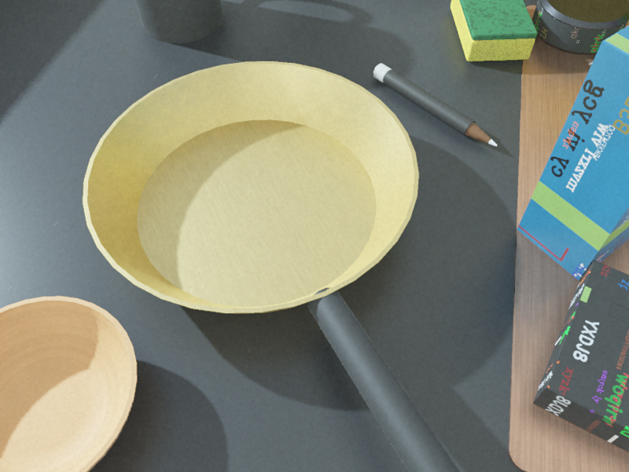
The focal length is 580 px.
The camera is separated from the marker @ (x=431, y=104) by 0.51 meters.
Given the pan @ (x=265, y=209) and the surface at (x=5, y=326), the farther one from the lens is the pan @ (x=265, y=209).
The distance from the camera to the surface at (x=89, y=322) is 0.37 meters.
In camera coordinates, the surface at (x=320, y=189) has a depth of 0.46 meters.
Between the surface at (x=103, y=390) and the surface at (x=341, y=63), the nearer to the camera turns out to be the surface at (x=103, y=390).
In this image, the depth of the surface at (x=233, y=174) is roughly 0.47 meters.
